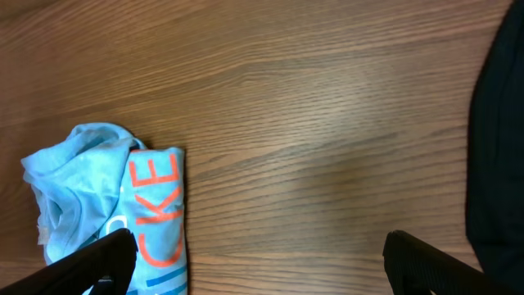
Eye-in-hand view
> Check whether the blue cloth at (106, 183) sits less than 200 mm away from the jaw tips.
nope
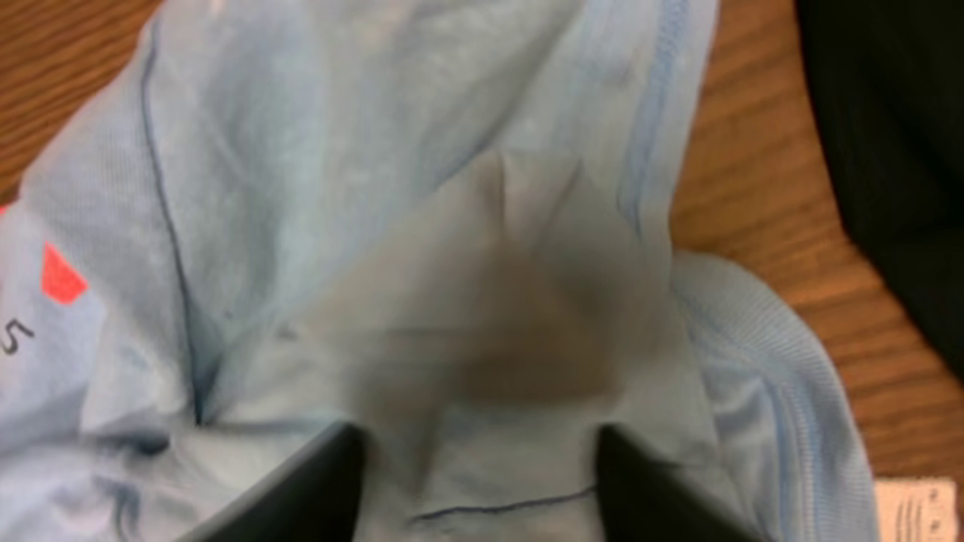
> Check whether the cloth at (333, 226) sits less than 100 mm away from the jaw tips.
yep
